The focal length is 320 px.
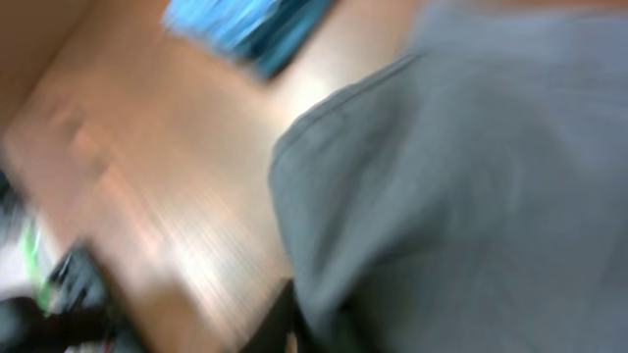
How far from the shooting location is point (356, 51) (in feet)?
1.402

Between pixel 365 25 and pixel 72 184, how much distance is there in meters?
0.571

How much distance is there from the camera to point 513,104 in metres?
0.343

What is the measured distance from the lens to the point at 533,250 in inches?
12.15

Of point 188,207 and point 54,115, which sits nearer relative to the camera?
point 188,207

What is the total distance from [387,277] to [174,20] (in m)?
0.557

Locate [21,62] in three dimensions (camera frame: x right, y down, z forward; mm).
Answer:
(-596, -233, 649)

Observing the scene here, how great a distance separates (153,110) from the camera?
1.761 feet

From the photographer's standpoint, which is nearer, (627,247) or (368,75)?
(627,247)

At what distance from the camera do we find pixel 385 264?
0.350m

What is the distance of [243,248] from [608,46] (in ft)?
1.539

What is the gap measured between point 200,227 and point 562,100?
466 millimetres

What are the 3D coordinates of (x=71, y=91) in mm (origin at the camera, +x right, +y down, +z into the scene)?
(-479, -167, 629)

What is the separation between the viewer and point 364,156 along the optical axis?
0.392 m

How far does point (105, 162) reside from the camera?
552mm

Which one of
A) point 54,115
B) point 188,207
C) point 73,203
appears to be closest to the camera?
point 188,207

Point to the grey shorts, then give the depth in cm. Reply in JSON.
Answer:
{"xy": [451, 176], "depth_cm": 34.8}

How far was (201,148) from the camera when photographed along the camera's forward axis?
484mm
